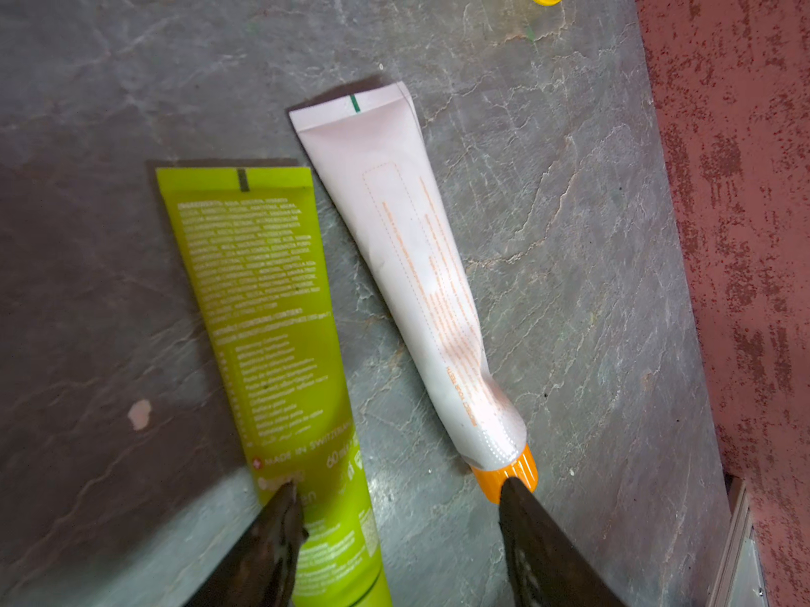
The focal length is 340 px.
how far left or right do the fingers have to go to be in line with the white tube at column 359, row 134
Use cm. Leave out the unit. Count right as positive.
-1.6

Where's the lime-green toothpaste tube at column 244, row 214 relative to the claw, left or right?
left

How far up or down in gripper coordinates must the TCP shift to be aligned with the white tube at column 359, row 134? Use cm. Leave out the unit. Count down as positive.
-8.3

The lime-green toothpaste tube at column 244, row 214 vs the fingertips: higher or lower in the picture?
higher

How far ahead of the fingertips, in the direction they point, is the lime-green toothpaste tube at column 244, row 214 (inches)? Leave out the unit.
1.7

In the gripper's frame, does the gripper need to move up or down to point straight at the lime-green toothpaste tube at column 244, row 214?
up

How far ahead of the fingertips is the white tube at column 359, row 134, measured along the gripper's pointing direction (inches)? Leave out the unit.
3.1

